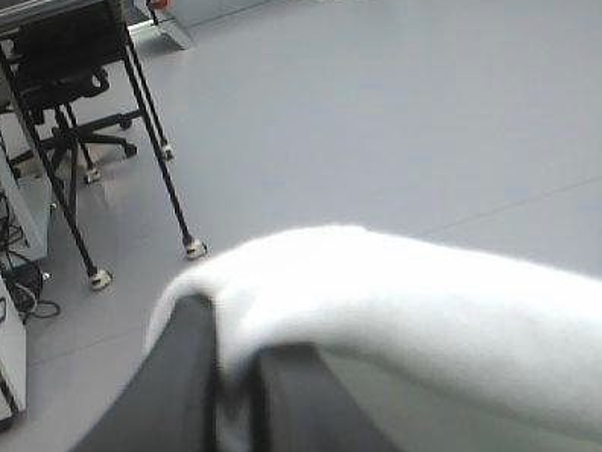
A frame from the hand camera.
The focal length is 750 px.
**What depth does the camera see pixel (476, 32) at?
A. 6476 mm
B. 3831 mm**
B

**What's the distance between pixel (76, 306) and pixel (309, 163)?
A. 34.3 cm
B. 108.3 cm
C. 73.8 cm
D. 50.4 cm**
B

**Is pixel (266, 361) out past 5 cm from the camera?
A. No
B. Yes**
B

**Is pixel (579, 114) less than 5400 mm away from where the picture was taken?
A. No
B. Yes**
B

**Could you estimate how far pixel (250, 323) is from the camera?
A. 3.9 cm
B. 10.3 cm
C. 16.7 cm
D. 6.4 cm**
B

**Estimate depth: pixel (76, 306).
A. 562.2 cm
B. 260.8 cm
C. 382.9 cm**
B

